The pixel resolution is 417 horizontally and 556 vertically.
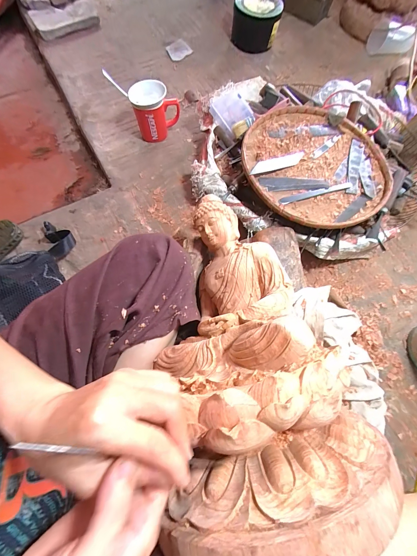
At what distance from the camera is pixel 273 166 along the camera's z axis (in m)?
0.48

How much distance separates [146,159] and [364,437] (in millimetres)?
695

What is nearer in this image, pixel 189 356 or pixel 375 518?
pixel 375 518

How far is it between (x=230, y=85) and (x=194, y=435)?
72.7cm

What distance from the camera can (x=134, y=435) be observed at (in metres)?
0.15

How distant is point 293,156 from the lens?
49.5cm

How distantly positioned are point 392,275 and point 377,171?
0.722 ft

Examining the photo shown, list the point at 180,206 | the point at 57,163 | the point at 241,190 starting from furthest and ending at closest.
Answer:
the point at 57,163, the point at 180,206, the point at 241,190

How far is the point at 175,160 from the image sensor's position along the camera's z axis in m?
0.64

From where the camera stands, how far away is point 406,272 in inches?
20.23

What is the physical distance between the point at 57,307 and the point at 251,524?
288mm

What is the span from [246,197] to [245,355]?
14.33 inches

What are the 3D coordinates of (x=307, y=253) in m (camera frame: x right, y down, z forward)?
(0.214, -0.053, 0.517)

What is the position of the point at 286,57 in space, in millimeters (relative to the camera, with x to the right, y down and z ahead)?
(273, -768, 832)

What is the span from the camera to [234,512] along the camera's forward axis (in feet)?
0.58

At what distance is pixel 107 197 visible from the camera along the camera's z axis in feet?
1.91

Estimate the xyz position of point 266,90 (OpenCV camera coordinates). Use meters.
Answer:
(0.143, -0.460, 0.587)

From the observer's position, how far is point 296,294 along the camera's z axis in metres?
0.38

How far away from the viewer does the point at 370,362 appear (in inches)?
14.99

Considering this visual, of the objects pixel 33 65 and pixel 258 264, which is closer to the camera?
pixel 258 264

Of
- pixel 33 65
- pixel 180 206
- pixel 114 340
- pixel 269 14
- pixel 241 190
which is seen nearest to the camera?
pixel 114 340

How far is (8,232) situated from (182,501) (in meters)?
0.60

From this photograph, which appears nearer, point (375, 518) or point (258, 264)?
point (375, 518)
